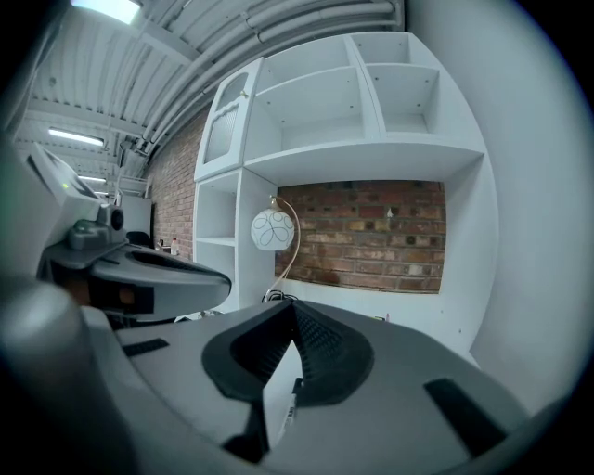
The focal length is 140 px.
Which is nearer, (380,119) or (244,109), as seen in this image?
(380,119)

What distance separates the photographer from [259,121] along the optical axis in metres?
0.461

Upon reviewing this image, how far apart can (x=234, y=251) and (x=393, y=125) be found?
966mm

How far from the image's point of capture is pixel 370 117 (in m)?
0.291

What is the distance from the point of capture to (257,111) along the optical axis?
17.37 inches

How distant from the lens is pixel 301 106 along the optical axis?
0.467m

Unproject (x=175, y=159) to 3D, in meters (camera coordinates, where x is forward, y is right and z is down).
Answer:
(1.349, -1.543, -0.936)

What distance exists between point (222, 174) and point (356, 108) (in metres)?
0.600

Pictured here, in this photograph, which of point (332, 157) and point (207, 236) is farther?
point (207, 236)

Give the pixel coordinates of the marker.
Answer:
(289, 411)

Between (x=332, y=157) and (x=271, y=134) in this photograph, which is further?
(x=271, y=134)

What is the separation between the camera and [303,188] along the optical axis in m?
0.654

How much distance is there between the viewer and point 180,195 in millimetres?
1212

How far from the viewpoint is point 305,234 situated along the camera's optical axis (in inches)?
25.60

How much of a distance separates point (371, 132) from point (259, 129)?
1.332 ft

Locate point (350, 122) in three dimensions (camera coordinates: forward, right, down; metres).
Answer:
(0.494, 0.235, -0.472)

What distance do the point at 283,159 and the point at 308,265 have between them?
46.5 centimetres

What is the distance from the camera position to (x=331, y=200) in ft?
1.969
